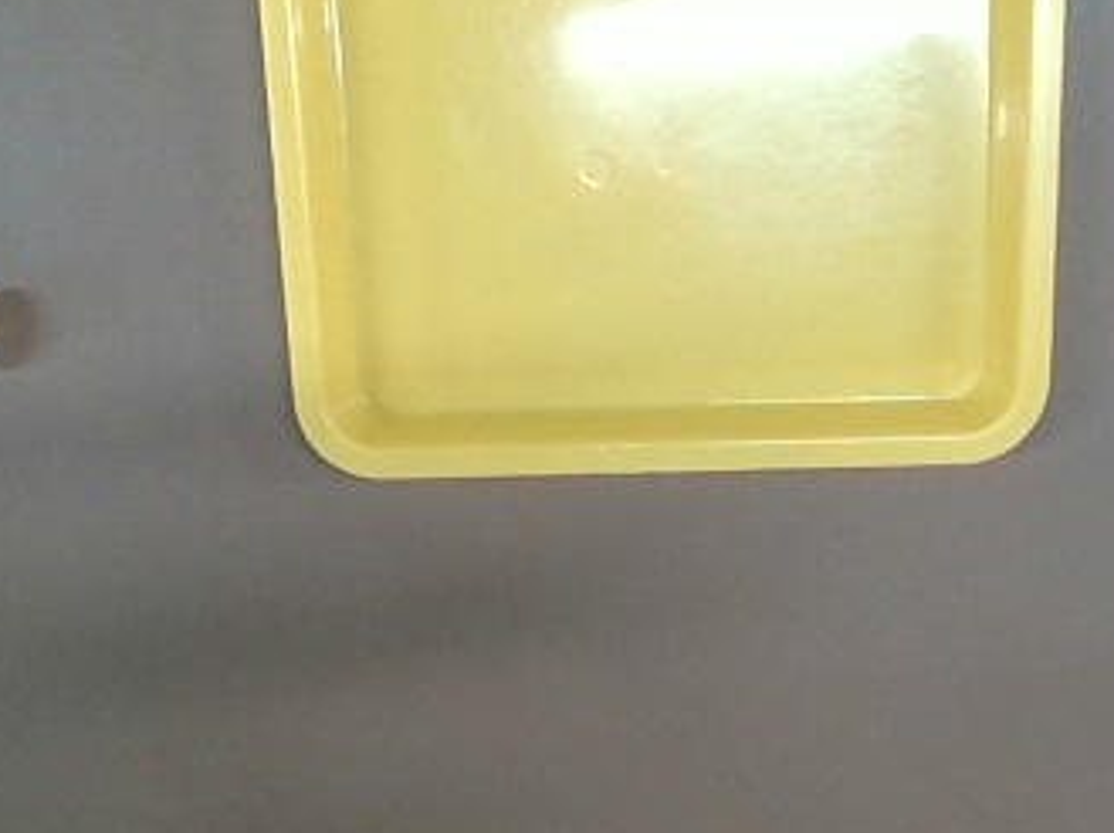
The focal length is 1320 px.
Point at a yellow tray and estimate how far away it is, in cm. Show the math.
Pixel: (668, 126)
Edges: (274, 162), (1056, 141)
Size in pixels = sqrt((1056 - 274)^2 + (162 - 141)^2) = 782 px
Actual size: about 33.1 cm
Depth = focal length * actual size / size in pixels = 1320 * 33.1 / 782 = 55.9 cm
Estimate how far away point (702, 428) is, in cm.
59.0
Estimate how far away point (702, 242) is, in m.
0.585
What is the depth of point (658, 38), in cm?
56.5
